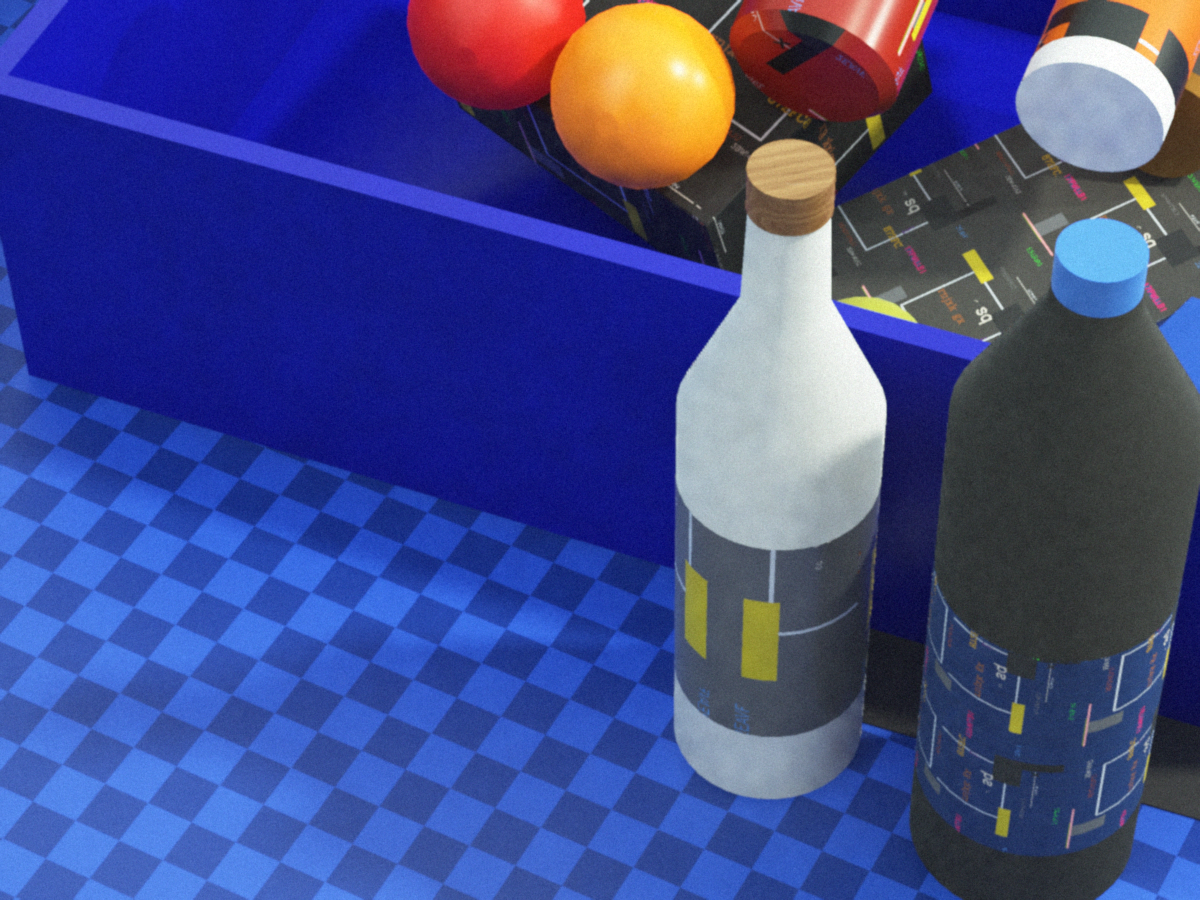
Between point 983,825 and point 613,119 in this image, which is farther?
point 613,119

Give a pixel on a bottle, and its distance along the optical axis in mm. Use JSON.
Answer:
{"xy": [777, 506], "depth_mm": 1141}

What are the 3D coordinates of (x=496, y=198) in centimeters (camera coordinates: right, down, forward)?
(-4.9, -11.8, 150.5)

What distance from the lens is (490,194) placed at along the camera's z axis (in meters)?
1.507

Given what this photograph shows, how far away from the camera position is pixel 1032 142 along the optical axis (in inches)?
56.48

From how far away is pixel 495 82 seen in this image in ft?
4.476

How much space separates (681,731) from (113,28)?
40.2cm

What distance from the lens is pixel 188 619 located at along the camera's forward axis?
4.385ft

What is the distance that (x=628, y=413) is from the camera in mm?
1292

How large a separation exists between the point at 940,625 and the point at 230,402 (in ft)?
1.254

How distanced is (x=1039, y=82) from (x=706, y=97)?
13.7 centimetres

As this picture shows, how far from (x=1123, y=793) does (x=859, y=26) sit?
33.8 centimetres

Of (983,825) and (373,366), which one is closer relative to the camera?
(983,825)

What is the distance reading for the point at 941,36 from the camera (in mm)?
1582

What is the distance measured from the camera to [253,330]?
1349 millimetres

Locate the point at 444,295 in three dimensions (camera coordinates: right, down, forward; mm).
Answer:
(-63, -62, 1286)

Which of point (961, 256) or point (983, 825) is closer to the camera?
point (983, 825)

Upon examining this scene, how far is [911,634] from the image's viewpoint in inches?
51.97
